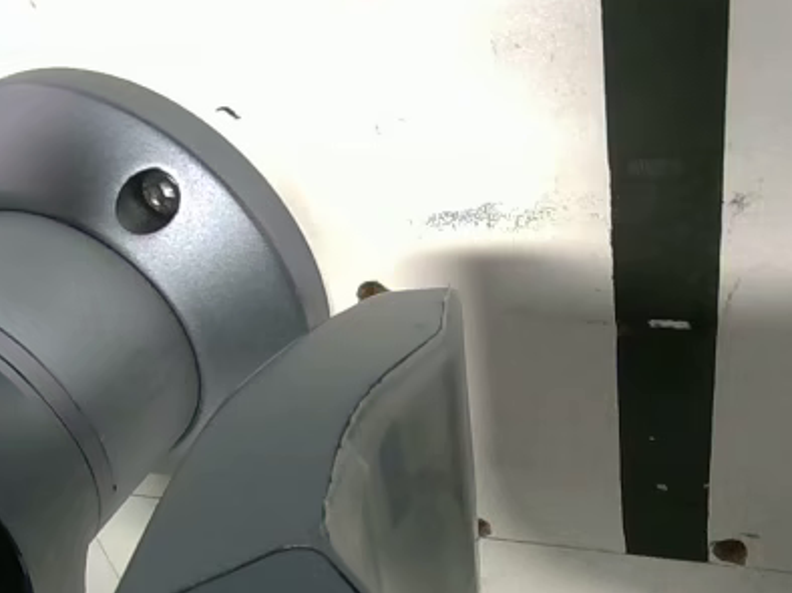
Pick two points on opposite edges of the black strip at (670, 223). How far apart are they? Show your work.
Physical size: about 1.9 cm
Opposite edges: (614, 223), (720, 223)
Size in the image = 720 - 614 = 106 px
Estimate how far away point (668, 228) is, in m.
0.15
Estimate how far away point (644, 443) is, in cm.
17.6
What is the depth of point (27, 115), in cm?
15.5
